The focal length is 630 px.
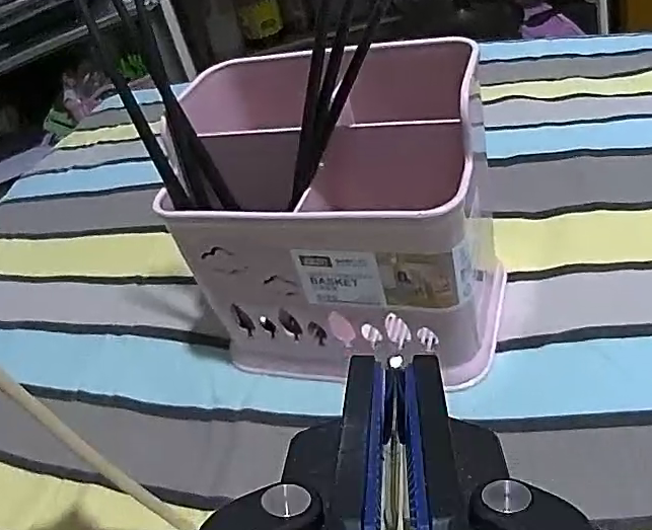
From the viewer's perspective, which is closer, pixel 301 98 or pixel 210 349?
pixel 301 98

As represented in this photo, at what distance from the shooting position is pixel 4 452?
0.338 meters

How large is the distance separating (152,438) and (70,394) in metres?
0.076

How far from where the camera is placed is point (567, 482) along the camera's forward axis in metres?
0.240

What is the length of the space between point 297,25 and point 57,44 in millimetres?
666

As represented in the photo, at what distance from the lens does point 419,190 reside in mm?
275

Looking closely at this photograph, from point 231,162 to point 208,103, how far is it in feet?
0.139

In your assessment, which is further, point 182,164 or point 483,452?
point 182,164

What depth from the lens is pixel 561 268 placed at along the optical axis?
332 millimetres

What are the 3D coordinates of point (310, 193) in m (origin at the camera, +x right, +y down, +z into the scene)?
(-0.007, -0.032, 0.279)

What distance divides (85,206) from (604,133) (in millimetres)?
428

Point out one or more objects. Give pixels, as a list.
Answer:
- thin metal utensil [393,363]
- pale wooden chopstick [57,432]

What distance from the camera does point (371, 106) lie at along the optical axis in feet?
1.002

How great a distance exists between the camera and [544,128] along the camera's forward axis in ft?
1.423

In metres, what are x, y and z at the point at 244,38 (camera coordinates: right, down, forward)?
(-0.223, -0.596, 1.570)

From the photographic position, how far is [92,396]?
0.354 meters

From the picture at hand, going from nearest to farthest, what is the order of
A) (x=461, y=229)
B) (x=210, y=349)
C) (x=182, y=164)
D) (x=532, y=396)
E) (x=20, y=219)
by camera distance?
(x=461, y=229) → (x=532, y=396) → (x=182, y=164) → (x=210, y=349) → (x=20, y=219)

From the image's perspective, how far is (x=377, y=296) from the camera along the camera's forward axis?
0.893ft
